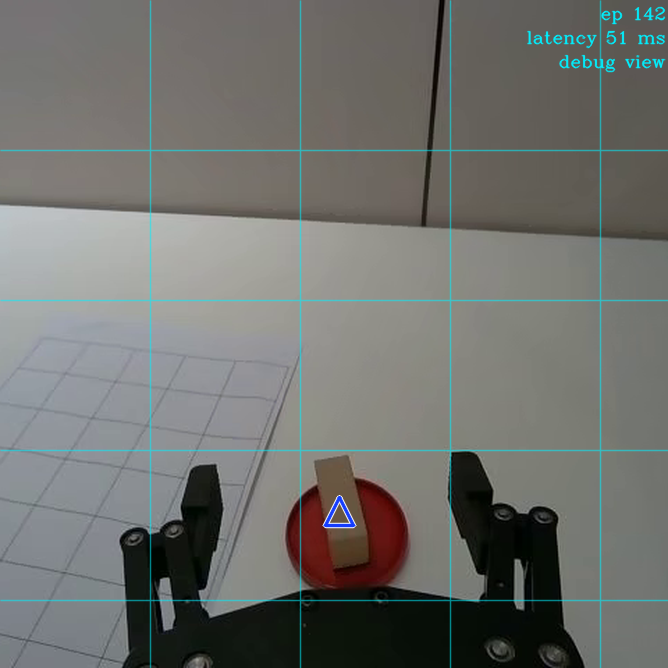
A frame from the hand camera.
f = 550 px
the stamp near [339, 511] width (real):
0.02 m
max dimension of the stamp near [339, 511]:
0.05 m
